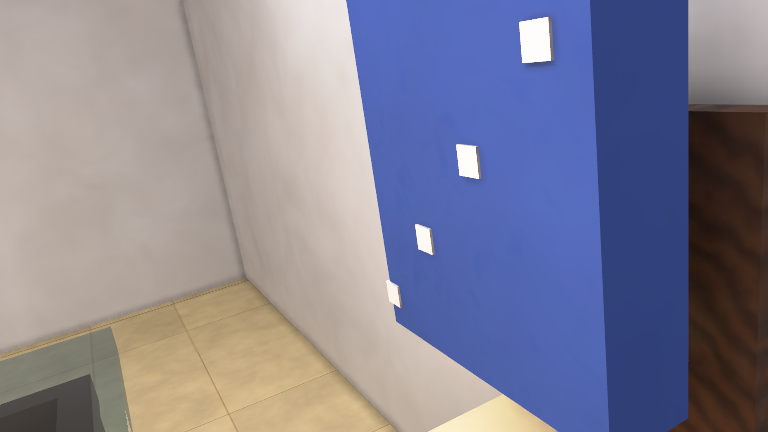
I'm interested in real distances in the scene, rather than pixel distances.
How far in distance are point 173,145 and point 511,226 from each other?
8.679 ft

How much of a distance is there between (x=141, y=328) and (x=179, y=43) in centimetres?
138.8

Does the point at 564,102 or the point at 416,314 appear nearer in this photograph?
the point at 564,102

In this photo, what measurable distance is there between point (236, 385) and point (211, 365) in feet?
0.74

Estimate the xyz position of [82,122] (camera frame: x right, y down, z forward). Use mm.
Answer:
(-1402, -435, 2641)

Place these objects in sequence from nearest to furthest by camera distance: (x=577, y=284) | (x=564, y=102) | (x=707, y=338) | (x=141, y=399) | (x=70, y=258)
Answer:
(x=564, y=102)
(x=577, y=284)
(x=707, y=338)
(x=141, y=399)
(x=70, y=258)

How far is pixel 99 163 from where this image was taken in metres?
2.70

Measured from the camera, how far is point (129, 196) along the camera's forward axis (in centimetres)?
279.2

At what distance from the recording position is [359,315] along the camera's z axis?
67.61 inches

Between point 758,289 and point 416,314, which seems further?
point 416,314

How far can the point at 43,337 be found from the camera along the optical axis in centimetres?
272.1

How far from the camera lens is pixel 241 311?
2.71 meters

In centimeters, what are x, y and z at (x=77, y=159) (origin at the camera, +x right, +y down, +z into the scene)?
(-143.5, -26.4, 265.7)

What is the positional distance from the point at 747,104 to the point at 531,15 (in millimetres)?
302

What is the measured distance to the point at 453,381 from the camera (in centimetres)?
128.9

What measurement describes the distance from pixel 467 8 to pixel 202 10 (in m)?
2.27

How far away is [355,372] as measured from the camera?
189.2 cm

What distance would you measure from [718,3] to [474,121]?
0.29 metres

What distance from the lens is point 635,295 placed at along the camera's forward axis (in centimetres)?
44.5

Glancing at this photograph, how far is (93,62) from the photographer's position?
2.62 metres

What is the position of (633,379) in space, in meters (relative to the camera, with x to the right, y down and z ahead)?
(0.203, 0.133, 0.463)

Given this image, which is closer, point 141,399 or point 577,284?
point 577,284

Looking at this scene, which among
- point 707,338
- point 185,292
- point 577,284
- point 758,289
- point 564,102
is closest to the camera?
point 564,102
